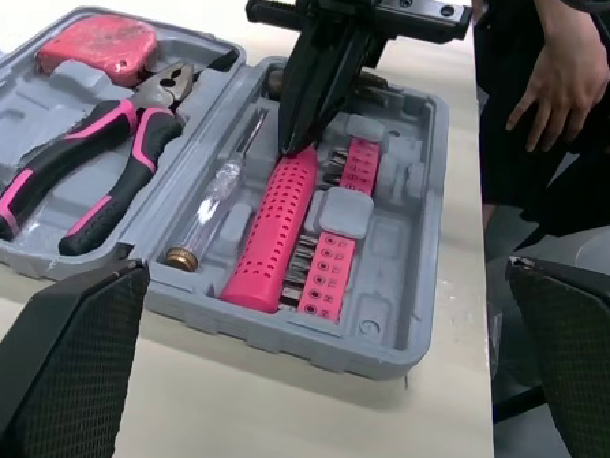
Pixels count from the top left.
**What are the coordinates, in centimeters, of the pink tool handle in a camera-centered frame with axes x right, y down, z forward?**
(-1.0, 2.2, 21.0)

